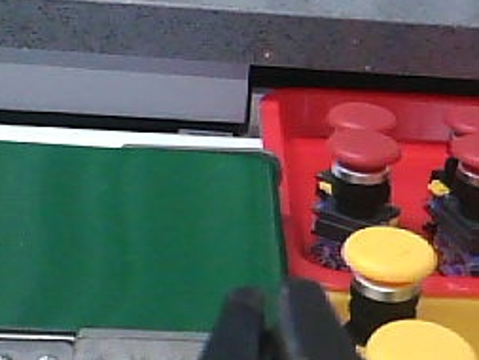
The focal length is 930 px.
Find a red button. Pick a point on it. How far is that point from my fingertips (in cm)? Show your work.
Where the fingertips would meet: at (292, 359), depth ≈ 11.7 cm
Red button: at (360, 148), depth ≈ 46.2 cm
Ahead = object depth − fingertip depth = 46.2 − 11.7 = 34.5 cm
Right of the fingertips ≈ 4.3 cm
Down from the fingertips ≈ -0.9 cm
Straight-line distance = √(ahead² + right² + down²) = √(34.5² + 4.3² + (-0.9)²) = 34.8 cm
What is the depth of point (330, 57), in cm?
62.5
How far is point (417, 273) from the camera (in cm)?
36.8
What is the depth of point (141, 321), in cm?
33.1
